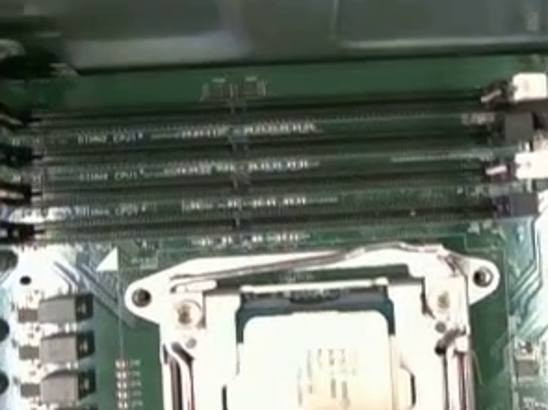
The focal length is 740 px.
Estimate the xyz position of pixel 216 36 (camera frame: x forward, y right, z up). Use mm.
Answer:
(194, -15, 44)

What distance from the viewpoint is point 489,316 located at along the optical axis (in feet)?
0.66

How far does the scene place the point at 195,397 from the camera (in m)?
0.20

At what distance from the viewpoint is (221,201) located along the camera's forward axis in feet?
0.67

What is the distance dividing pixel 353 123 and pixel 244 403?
0.08m

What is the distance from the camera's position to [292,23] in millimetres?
182

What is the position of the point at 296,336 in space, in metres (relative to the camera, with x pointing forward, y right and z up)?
(0.194, 0.006, -0.035)

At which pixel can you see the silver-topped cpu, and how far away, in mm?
(314, 392), 193 mm

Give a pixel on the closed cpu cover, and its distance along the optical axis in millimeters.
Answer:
(450, 353), 194 millimeters

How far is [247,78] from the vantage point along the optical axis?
0.21m

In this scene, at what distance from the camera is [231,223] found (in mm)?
203

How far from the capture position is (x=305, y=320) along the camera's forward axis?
194mm

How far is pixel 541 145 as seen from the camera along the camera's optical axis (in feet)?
0.63

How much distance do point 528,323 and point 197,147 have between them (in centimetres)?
10.4

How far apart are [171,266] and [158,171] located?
2.6 centimetres

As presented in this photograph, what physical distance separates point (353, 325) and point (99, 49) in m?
0.10
